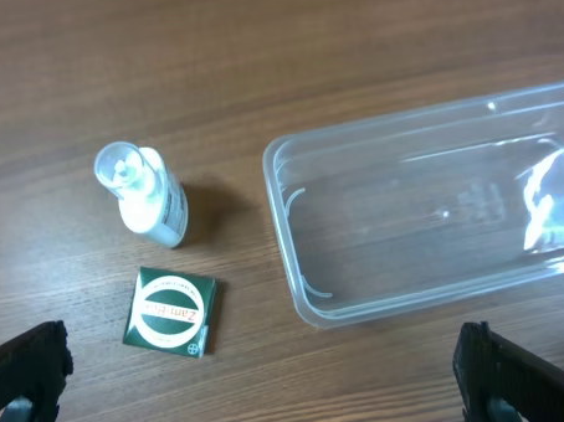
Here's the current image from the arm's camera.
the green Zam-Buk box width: 0.062 m
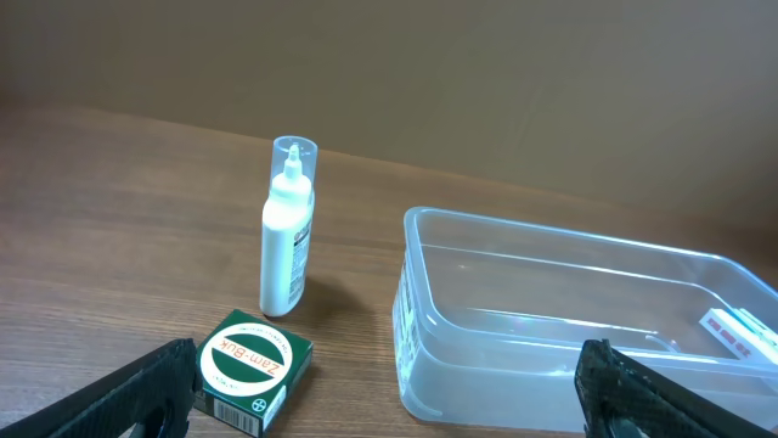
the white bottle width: 0.033 m
